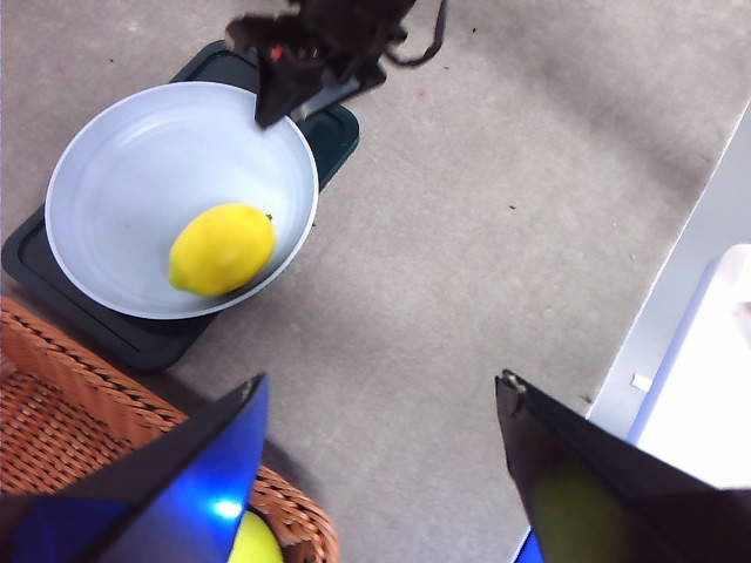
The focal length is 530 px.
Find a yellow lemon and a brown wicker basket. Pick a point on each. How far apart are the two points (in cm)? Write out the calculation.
Yellow lemon: pixel (225, 245), depth ~ 36.3 cm
Brown wicker basket: pixel (74, 413), depth ~ 36.8 cm
Difference in the image plane ~ 15.6 cm
Depth difference = 36.8 - 36.3 = 0.5 cm
Total distance = sqrt(difference in the image plane**2 + depth difference**2) = sqrt(15.6**2 + 0.5**2) = 15.6 cm
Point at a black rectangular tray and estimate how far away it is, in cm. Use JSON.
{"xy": [147, 345], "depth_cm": 39.1}
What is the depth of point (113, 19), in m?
0.492
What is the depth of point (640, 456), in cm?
7.4
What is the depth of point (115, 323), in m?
0.396
